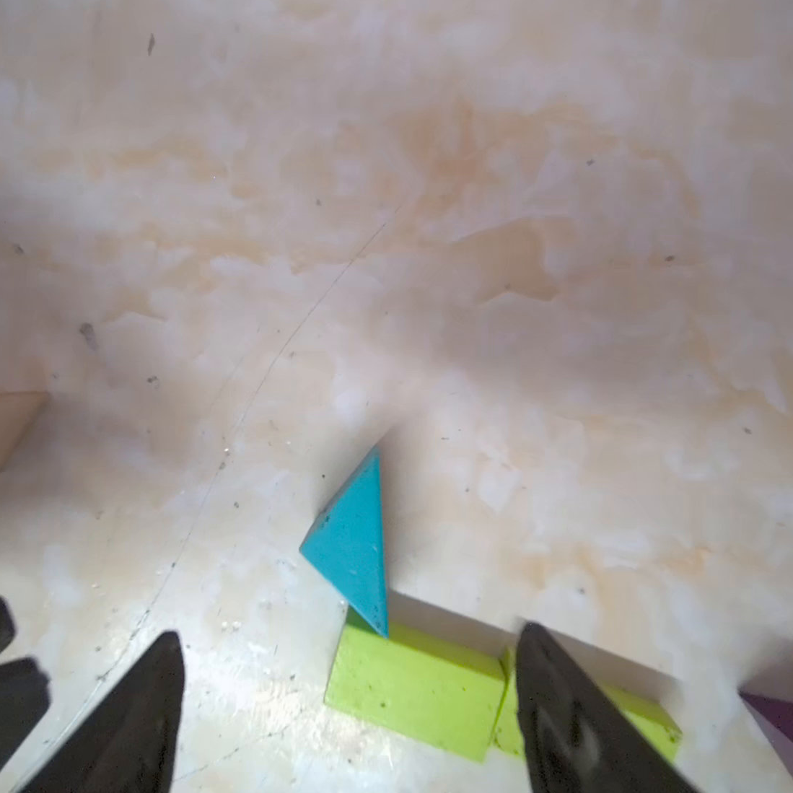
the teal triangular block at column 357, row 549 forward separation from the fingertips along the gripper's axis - 0.060 m
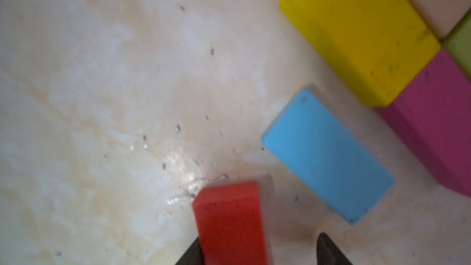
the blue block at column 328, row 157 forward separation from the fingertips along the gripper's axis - 0.005 m
